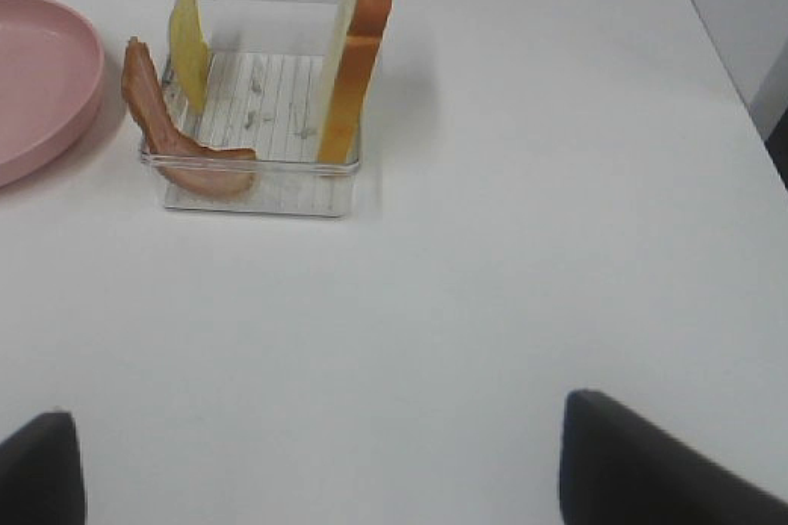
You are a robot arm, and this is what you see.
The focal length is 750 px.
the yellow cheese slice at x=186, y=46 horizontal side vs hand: Left
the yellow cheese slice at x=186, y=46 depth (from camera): 52.4 centimetres
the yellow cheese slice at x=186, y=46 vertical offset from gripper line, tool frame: Up: 2.2 centimetres
